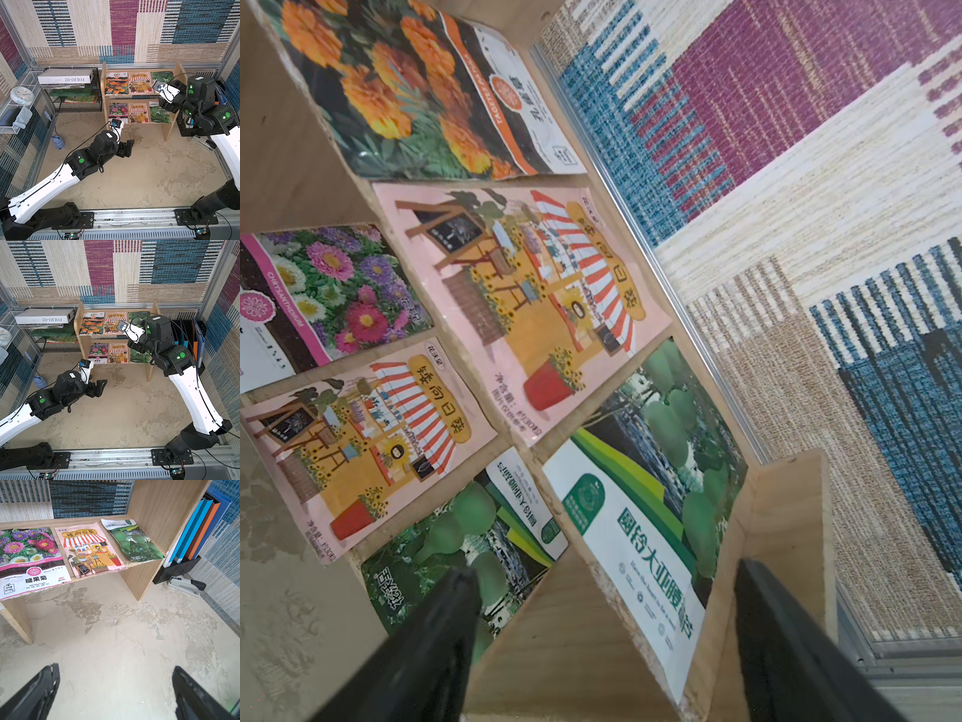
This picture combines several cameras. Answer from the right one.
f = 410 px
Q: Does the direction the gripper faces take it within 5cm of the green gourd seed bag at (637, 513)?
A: No
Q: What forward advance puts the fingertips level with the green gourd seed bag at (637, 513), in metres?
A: Roughly 0.085m ahead of the tips.
